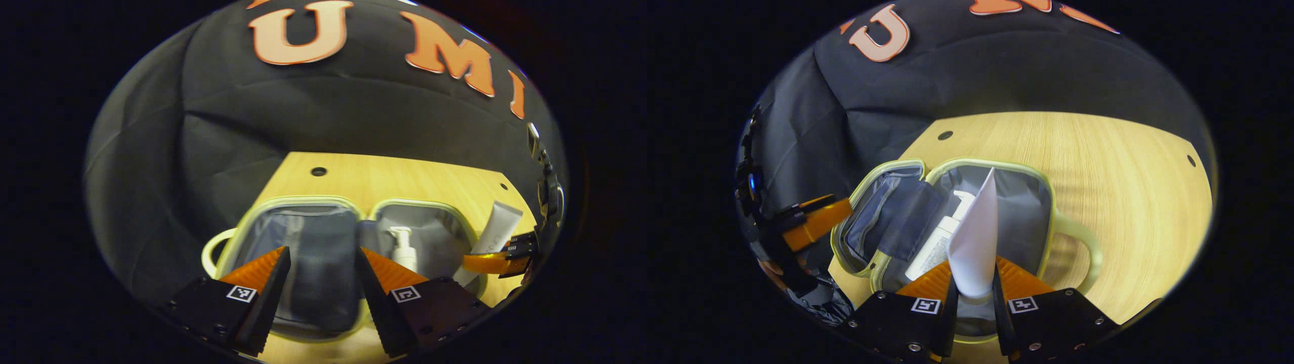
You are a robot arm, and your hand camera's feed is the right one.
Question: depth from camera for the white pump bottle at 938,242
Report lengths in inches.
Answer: roughly 8.3 inches

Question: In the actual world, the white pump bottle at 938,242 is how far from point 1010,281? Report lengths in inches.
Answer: roughly 5.4 inches

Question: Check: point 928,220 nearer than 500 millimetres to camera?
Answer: yes

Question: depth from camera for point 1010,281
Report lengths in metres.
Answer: roughly 0.095 metres

